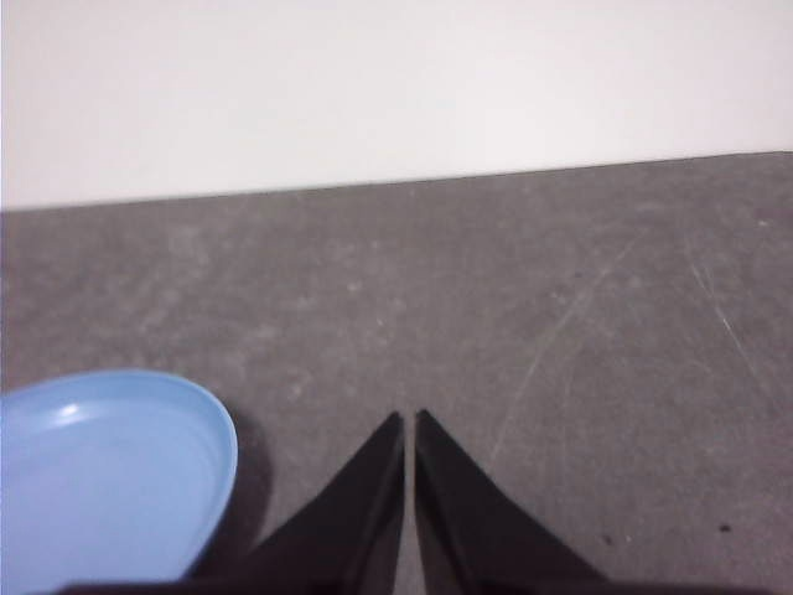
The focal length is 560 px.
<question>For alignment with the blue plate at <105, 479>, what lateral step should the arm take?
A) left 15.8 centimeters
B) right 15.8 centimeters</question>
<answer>A)</answer>
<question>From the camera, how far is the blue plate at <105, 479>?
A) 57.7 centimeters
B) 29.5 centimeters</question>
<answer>B)</answer>
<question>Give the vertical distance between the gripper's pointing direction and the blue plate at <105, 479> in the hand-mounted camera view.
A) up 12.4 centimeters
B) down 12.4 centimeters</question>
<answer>B)</answer>
